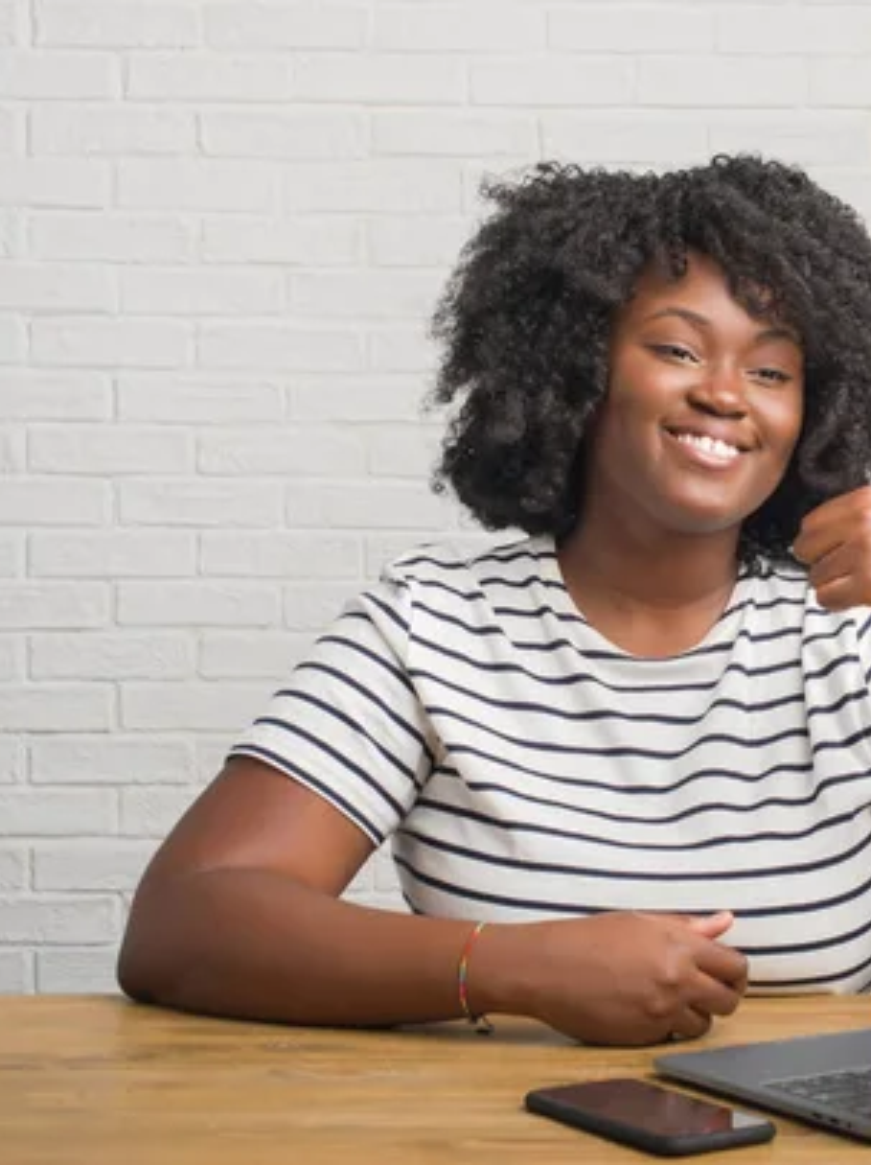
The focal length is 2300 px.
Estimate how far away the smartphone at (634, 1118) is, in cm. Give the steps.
Edge pixels: (525, 1096), (775, 1132)
Real span across the line of sight: about 13.6 cm
Span in pixels = sqrt((775 - 525)^2 + (1132 - 1096)^2) = 253 px
Depth = focal length * real span / span in pixels = 2300 * 13.6 / 253 = 123.6 cm
